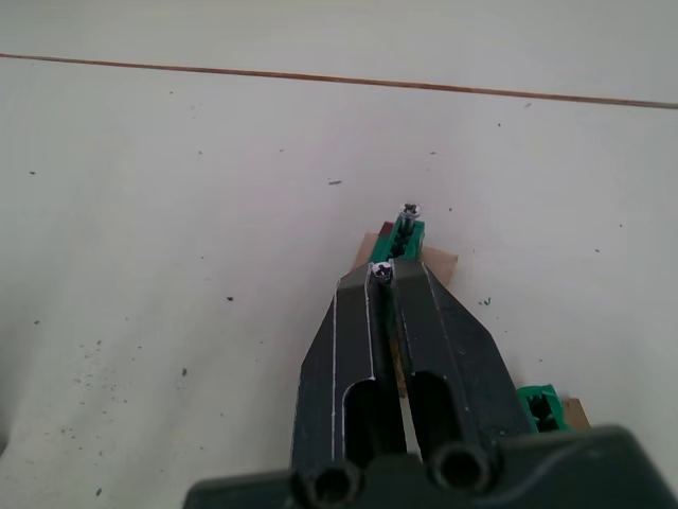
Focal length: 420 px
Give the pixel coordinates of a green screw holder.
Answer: x=410, y=234
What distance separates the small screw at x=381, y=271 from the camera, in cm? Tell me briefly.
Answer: Depth: 8.8 cm.
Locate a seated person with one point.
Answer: I can't answer that: there isn't a seated person in the photo.
